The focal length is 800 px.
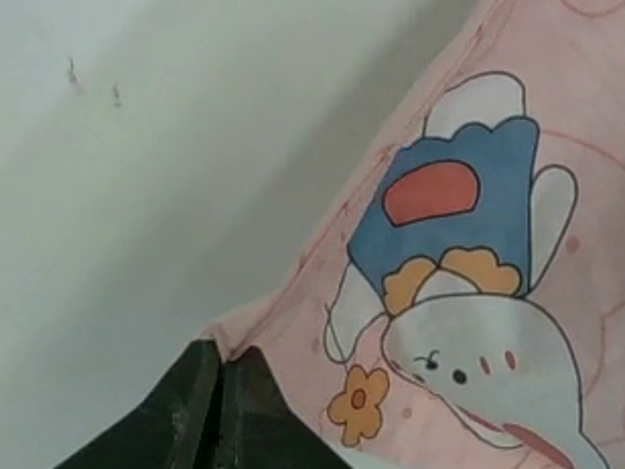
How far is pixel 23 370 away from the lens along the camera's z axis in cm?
31.3

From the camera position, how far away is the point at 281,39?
0.861ft

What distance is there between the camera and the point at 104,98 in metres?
0.278

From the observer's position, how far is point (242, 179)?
0.277 metres

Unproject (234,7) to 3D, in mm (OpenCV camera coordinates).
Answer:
(-26, -74, 262)

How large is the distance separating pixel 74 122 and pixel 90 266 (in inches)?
2.14

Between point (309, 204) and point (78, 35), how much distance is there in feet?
0.326

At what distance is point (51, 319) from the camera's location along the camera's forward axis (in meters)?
0.304

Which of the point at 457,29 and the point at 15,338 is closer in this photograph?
the point at 457,29

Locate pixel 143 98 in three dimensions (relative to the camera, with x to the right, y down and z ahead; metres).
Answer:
(-0.059, -0.047, 0.275)

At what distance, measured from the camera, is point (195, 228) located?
285mm

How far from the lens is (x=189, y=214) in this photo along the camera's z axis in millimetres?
284

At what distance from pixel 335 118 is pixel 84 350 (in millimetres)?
135

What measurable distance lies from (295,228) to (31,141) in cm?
10.3

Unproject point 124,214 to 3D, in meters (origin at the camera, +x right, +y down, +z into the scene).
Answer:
(-0.069, -0.007, 0.288)

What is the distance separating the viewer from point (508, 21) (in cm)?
24.0

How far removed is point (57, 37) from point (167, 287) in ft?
0.318

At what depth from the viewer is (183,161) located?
10.98 inches

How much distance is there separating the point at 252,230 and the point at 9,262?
0.100 meters
